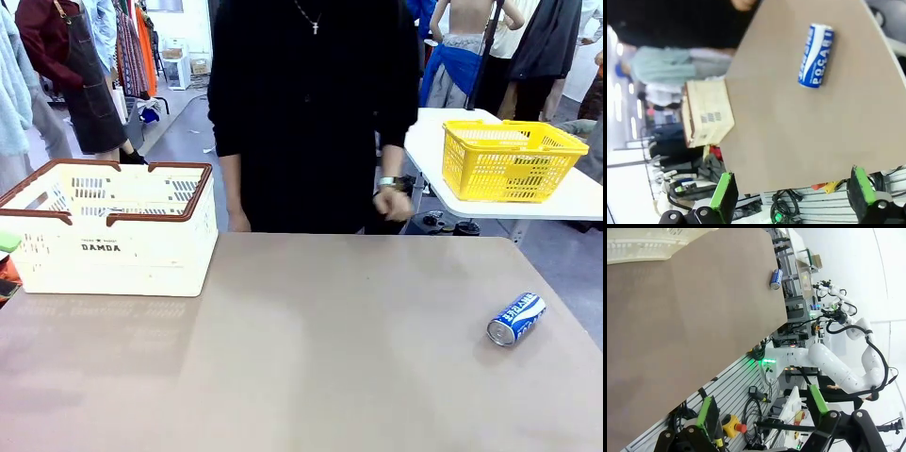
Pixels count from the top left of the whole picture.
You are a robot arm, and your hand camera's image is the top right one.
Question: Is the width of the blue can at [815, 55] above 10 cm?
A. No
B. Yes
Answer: A

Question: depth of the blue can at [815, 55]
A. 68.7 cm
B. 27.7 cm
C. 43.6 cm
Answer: C

